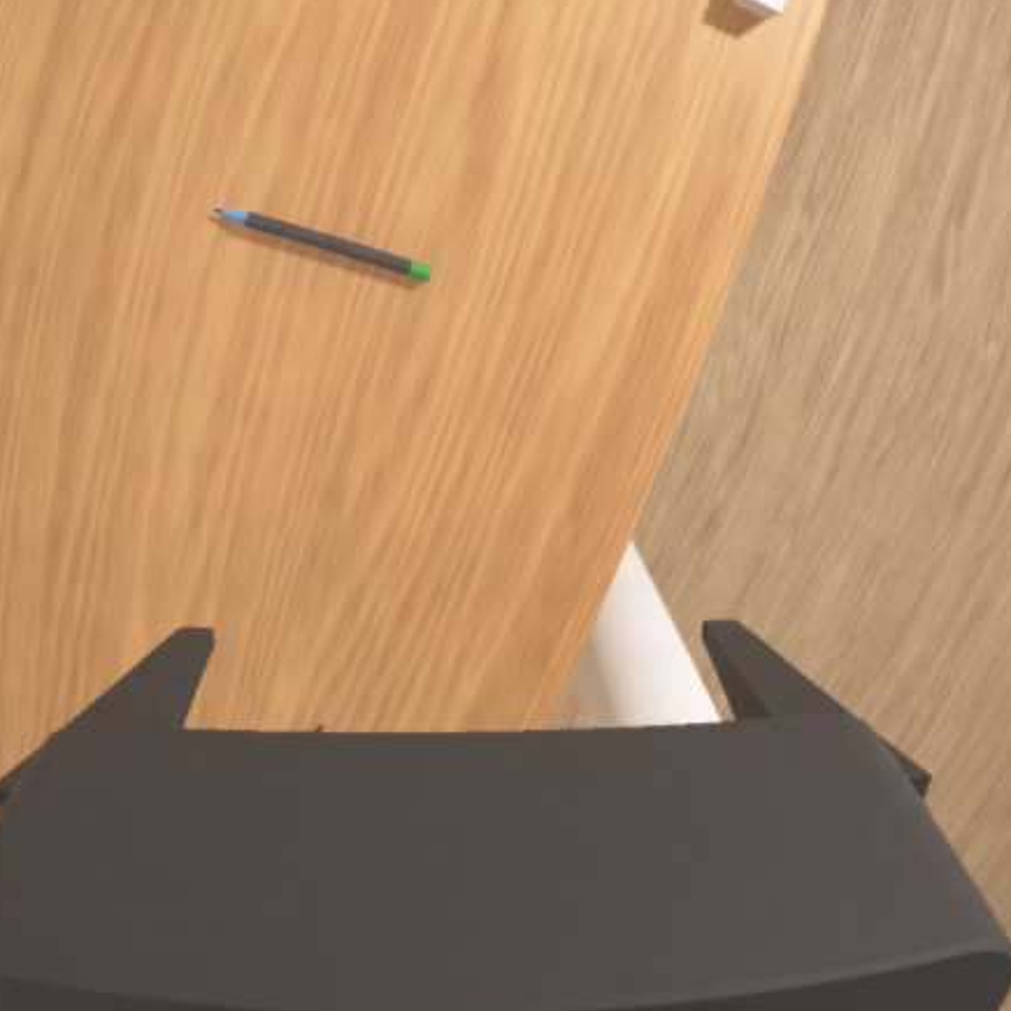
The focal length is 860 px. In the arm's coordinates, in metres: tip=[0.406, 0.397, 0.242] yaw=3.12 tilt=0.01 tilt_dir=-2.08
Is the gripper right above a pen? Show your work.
Pen: at (331, 242)
Going straight down, the gripper lands at: (450, 351)
Gap right in the picture ~ -0.059 m
Gap up in the picture ~ 0.058 m
Picture right, in the arm's axes = (cos(yaw), sin(yaw)) = (cos(3.12), sin(3.12)) = (-1.000, 0.022)
Picture up, in the arm's axes = (-sin(yaw), cos(yaw)) = (-0.022, -1.000)
Move = gap right * picture right + gap up * picture up = -0.059 * (-1.000, 0.022) + 0.058 * (-0.022, -1.000) = (0.058, -0.059) m
Target = tip + move = (0.406, 0.397) + (0.058, -0.059) = (0.464, 0.338) m
Distance to move = sqrt(0.058**2 + (-0.059)**2) = 0.083 m
Lined up (within 0.02 m)? 0.083 >= 0.02, so no
